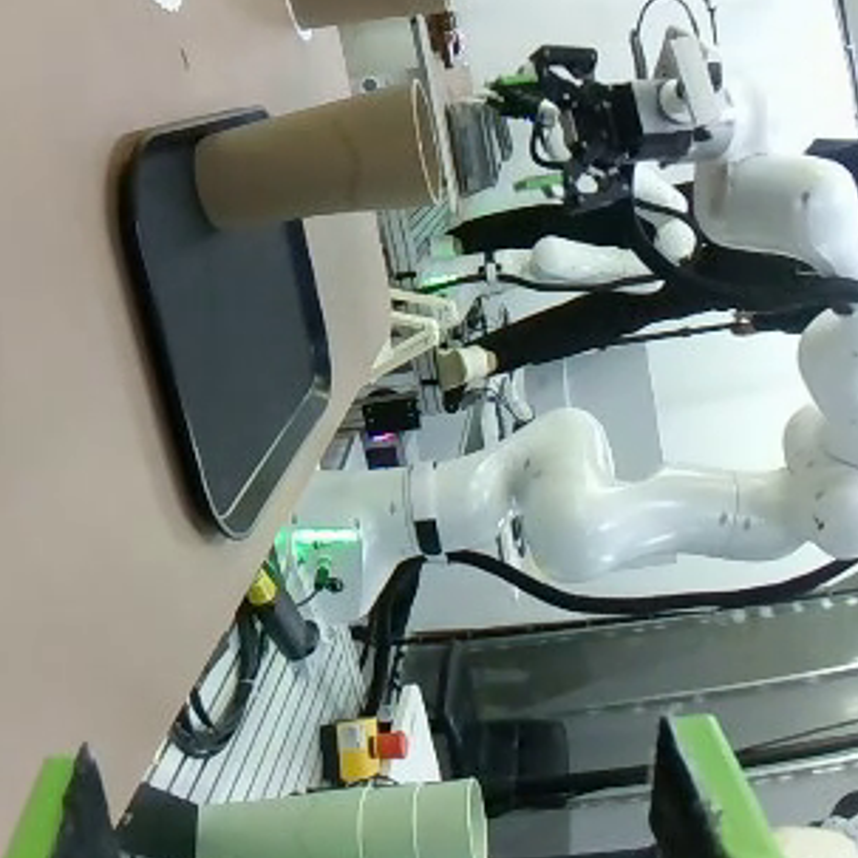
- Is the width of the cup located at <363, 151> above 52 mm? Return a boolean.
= true
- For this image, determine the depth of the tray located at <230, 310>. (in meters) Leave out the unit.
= 0.760
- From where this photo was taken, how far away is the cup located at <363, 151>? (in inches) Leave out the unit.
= 24.5
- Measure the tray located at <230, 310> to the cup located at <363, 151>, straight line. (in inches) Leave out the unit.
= 7.6
